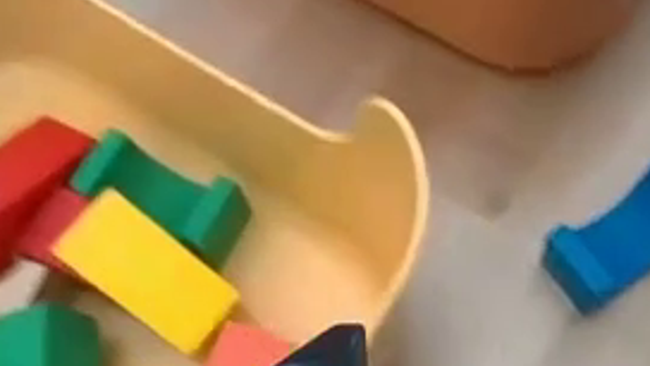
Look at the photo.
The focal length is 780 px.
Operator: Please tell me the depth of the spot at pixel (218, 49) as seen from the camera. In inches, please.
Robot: approx. 15.1 in
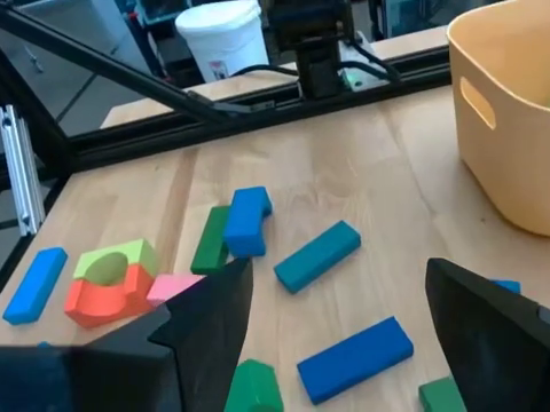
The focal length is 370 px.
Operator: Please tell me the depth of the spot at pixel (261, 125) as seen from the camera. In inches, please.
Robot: approx. 19.0 in
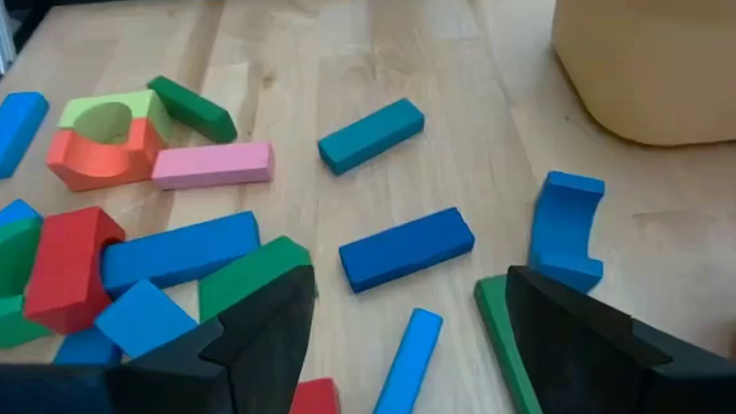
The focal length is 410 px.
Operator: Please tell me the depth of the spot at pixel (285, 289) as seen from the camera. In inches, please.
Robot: approx. 3.5 in
